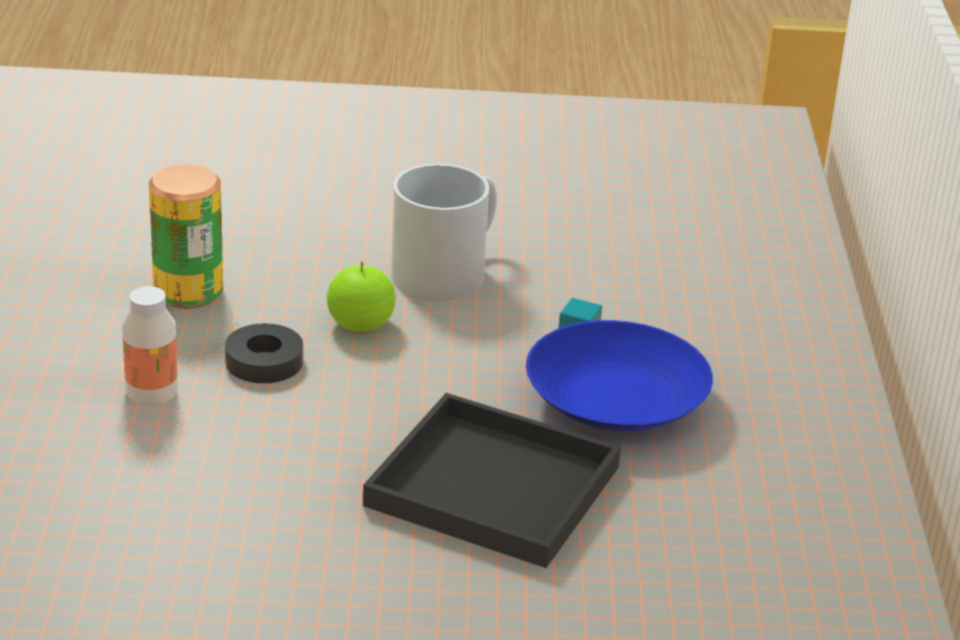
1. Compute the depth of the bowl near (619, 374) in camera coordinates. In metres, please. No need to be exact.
1.8 meters
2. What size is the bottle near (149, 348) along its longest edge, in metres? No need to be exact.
0.1 meters
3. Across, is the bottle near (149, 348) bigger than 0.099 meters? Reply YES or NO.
NO
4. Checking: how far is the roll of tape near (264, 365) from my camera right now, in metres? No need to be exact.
1.8 meters
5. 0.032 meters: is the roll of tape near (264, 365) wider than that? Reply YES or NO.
YES
